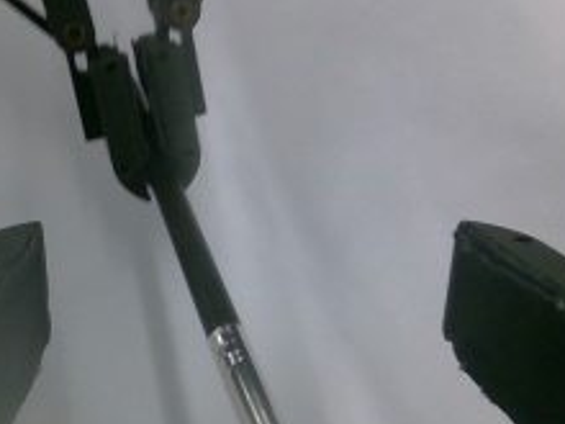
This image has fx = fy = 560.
How far back from the lens is pixel (170, 420)? Use cm. A rough figure will do. Number only. 18
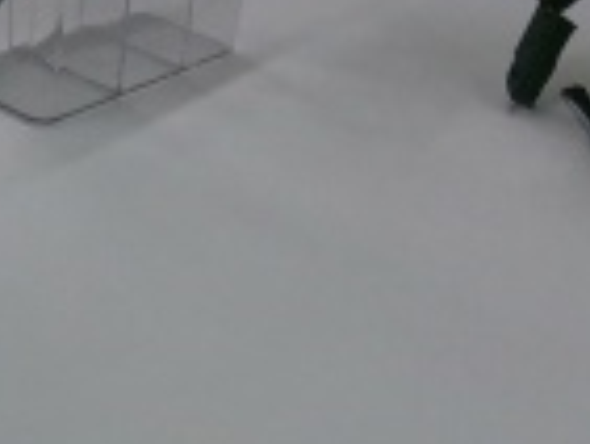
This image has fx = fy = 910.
How far back from the lens is pixel (550, 27)? Use cm. A rough figure will do. Number only. 41
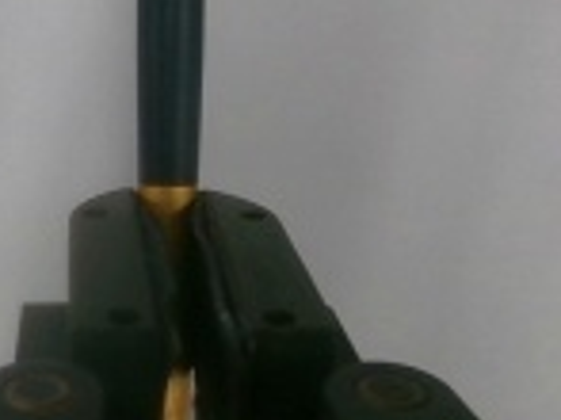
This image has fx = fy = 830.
How far back from the lens is pixel (185, 131)? Use cm. A rough figure will do. Number only. 9
